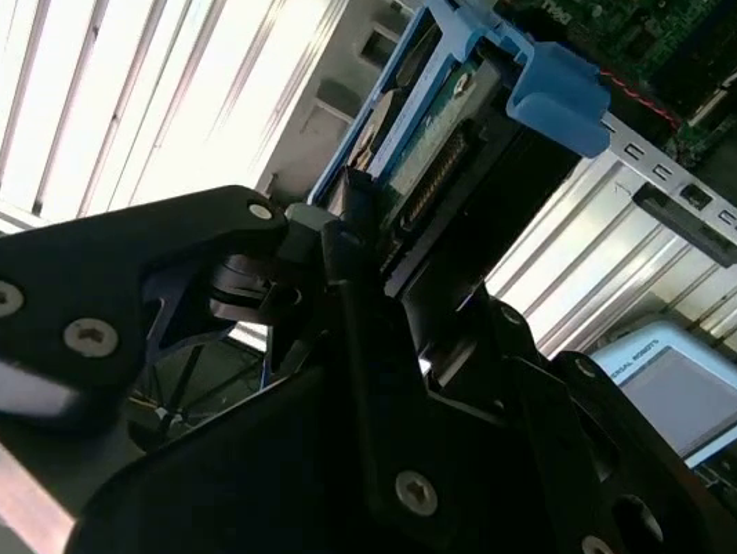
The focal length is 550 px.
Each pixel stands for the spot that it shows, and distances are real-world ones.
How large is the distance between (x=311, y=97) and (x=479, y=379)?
0.39m

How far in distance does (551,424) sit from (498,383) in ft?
0.05

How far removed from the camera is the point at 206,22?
1.408 feet

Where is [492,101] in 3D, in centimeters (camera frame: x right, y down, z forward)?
(2.4, -3.4, 10.5)

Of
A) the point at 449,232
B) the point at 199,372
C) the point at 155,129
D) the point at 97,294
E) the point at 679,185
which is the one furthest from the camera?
the point at 199,372

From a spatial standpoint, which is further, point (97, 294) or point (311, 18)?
point (311, 18)

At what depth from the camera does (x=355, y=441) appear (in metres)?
0.07

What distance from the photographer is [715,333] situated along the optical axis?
58.7 centimetres

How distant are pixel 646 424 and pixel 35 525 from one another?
4.10 inches

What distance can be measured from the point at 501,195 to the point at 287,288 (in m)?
0.05

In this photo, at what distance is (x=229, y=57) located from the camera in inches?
17.47

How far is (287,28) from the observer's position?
43.0cm

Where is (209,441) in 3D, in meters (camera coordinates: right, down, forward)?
(-0.020, 0.020, 0.067)

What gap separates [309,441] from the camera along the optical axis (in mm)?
74

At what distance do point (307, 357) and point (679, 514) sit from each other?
0.223 ft

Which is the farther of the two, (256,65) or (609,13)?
(256,65)

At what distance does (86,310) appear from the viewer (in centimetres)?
7.2

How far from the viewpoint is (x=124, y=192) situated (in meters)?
0.52

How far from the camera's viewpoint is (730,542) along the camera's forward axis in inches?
3.39

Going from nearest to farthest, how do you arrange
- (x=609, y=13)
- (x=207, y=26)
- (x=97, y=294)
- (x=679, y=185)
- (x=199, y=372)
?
(x=97, y=294), (x=679, y=185), (x=609, y=13), (x=207, y=26), (x=199, y=372)

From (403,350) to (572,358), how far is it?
0.05 m

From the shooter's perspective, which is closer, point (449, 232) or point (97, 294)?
point (97, 294)

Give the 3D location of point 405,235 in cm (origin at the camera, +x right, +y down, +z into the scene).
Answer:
(0.8, -0.9, 12.0)
